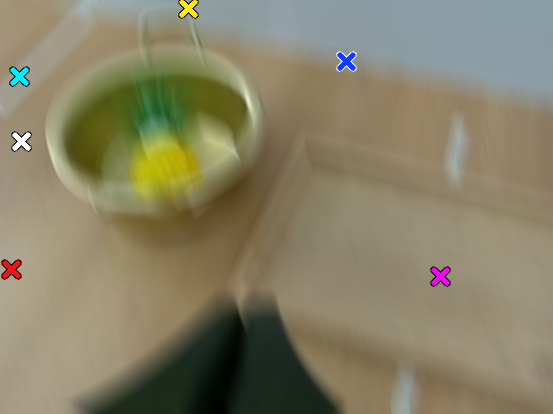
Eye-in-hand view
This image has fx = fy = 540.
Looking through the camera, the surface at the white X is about 20.3in away.
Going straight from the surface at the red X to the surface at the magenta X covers 13.0in.
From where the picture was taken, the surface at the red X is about 16.9in away.
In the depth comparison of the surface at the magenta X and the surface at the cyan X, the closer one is the surface at the magenta X.
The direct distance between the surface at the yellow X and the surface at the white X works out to 8.9in.
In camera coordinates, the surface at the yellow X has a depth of 23.2in.
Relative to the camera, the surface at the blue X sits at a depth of 22.3in.
